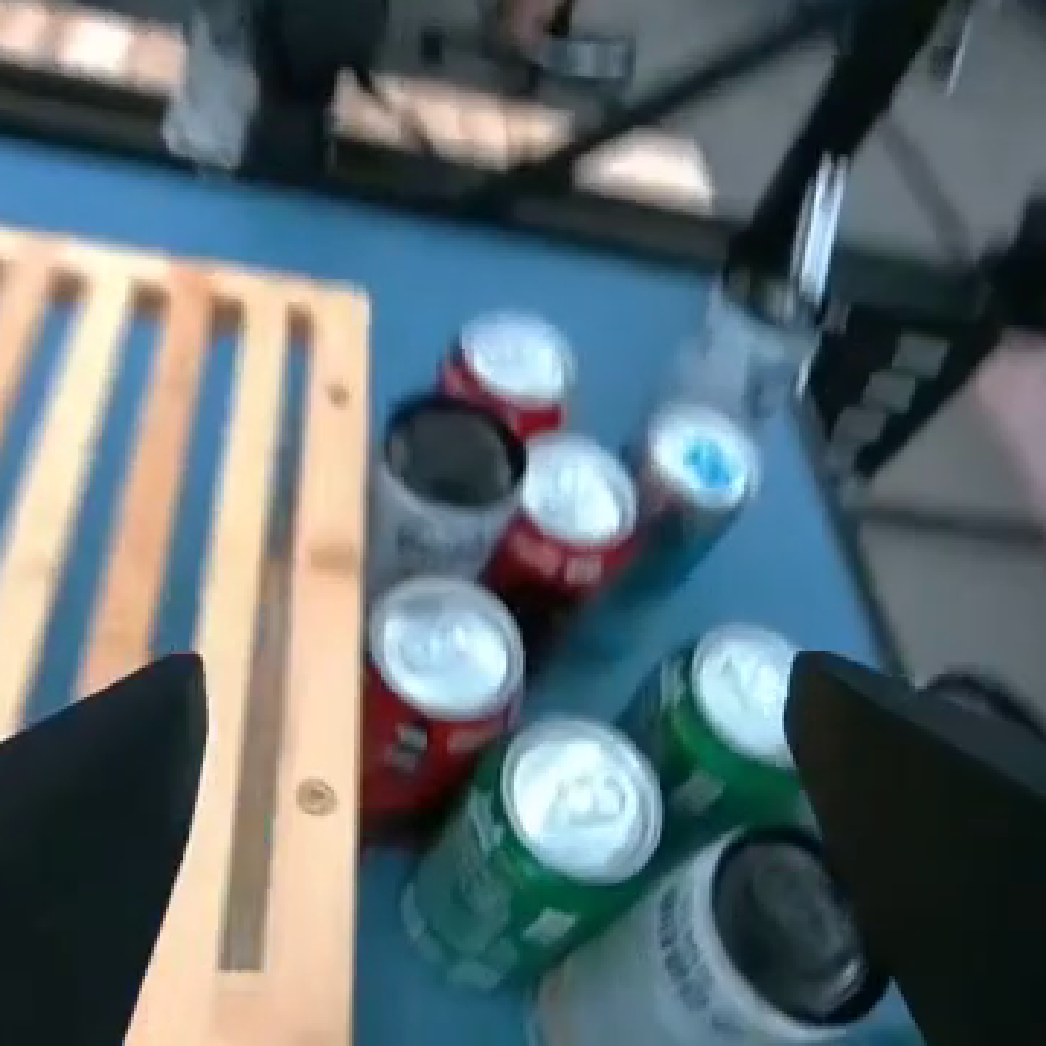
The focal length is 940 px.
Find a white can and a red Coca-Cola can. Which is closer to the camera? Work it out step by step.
White can: at (451, 454), depth ≈ 34.0 cm
Red Coca-Cola can: at (509, 364), depth ≈ 42.0 cm
Compare the depths: 34.0 < 42.0
Answer: white can
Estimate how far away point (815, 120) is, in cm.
67.1
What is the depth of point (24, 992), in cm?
6.7
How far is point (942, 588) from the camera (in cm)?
181.8
